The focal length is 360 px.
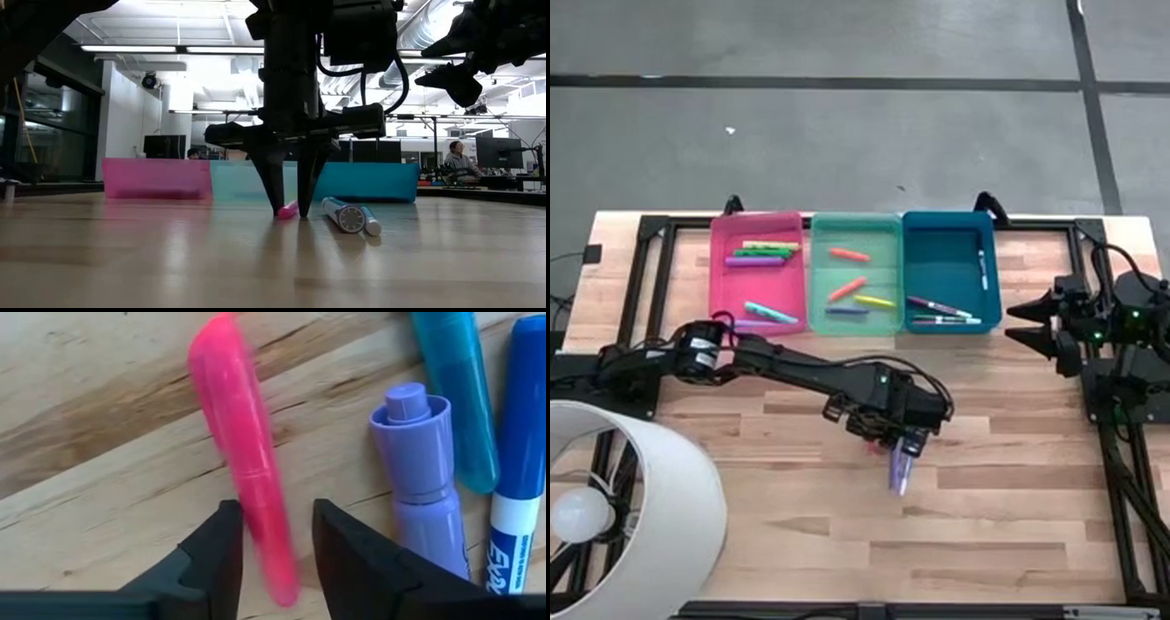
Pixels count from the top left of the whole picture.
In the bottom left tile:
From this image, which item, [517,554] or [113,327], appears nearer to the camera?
[113,327]

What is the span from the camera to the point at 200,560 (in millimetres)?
68

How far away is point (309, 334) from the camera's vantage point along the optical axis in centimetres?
9.0

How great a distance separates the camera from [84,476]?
10.1cm

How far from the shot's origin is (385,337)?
91 millimetres

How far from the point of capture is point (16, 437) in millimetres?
95

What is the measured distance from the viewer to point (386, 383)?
9.6cm

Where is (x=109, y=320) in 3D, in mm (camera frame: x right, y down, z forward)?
(-40, -36, 85)

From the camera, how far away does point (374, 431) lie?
8.8 centimetres

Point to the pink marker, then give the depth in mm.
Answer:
(246, 444), 88 mm

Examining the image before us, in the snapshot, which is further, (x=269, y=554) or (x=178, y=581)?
(x=269, y=554)

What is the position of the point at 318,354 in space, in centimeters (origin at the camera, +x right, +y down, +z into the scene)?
(1.2, -2.8, 9.2)

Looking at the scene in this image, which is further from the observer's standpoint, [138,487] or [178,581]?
[138,487]

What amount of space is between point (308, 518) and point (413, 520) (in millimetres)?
30

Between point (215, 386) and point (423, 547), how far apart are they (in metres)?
0.07

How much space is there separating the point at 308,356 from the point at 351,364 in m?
0.01

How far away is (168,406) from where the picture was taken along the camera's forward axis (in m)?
0.10

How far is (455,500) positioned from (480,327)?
0.140ft
